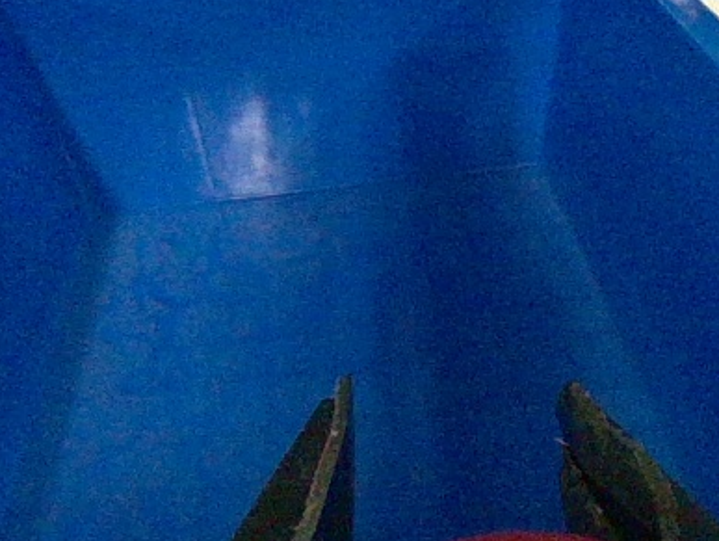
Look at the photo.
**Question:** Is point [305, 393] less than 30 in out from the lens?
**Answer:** yes

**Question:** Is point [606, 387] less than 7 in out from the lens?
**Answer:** no

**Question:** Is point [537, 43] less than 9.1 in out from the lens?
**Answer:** no

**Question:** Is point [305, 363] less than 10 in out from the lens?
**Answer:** no

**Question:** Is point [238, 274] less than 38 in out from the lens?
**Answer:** yes

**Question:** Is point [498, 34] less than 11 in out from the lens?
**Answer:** no

